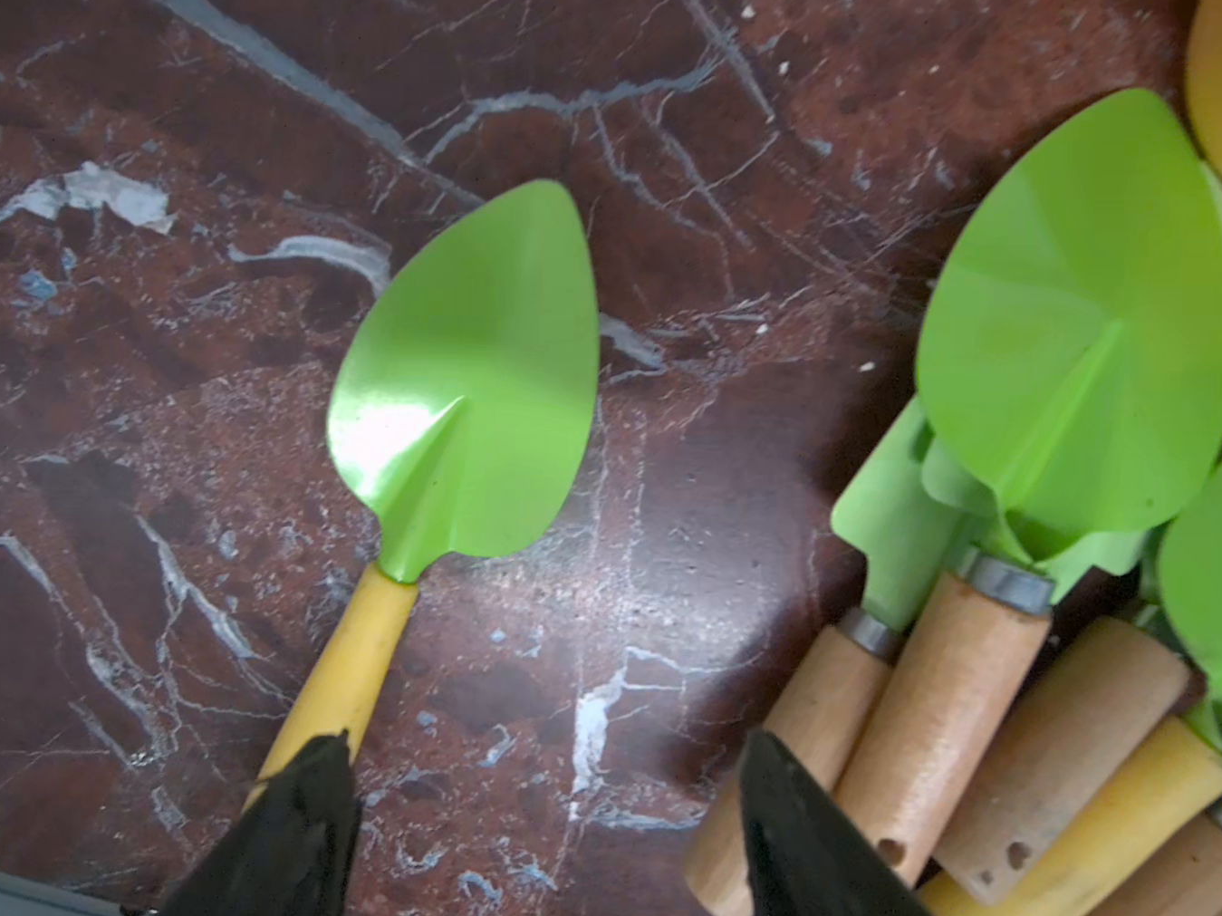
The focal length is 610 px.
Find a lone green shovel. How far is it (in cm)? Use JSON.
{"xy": [476, 390], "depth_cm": 17.4}
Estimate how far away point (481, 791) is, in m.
0.206
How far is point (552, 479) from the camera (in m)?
0.174
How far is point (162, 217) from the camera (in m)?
0.175
